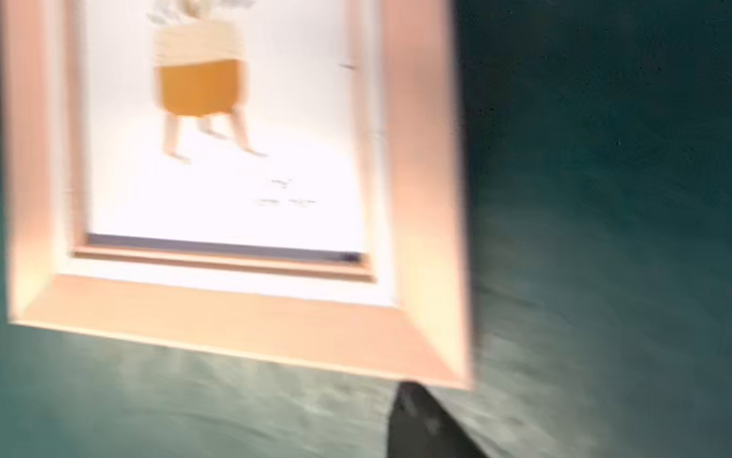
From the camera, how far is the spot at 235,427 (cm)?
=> About 22.0 cm.
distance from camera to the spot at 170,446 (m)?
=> About 0.225 m.
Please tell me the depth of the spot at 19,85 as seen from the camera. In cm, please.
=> About 20.0 cm.
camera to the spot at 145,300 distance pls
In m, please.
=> About 0.208 m.
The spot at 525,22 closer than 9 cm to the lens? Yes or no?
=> No.
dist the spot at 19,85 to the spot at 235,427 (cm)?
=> About 13.2 cm.
